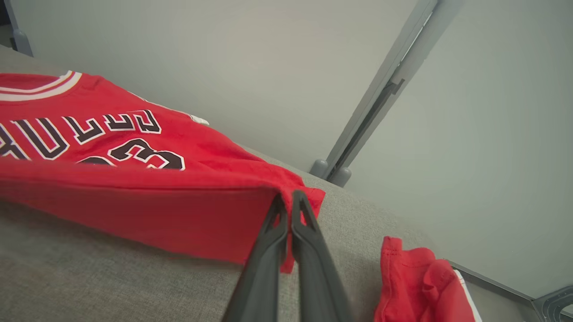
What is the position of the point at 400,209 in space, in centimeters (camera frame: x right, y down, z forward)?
(34.3, 9.3, 66.5)

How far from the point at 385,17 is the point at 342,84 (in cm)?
14.0

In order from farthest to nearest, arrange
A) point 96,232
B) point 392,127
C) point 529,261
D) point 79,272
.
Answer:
point 529,261 > point 392,127 > point 96,232 > point 79,272

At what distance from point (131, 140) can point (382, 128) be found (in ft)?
1.658

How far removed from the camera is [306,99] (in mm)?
534

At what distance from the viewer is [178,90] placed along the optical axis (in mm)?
565

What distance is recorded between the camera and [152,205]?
133mm

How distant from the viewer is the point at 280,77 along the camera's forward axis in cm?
51.8

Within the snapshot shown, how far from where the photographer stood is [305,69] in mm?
494

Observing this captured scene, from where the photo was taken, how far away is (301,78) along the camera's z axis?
50.8cm

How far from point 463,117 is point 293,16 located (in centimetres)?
41.8

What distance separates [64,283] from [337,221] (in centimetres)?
23.9

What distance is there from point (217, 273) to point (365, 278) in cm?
14.0

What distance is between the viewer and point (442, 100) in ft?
1.522

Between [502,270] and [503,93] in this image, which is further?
[502,270]

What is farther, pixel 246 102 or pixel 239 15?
pixel 246 102

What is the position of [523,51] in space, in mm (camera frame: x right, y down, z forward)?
(429, -231, 376)

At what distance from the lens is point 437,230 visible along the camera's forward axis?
675 millimetres

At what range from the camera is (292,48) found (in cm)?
47.5

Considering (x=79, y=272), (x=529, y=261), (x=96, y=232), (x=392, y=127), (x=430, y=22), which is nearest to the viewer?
(x=79, y=272)

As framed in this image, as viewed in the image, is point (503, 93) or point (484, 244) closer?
point (503, 93)

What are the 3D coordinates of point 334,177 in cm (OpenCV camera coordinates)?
(13.4, -0.3, 63.2)

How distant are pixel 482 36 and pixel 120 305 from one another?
62.4cm
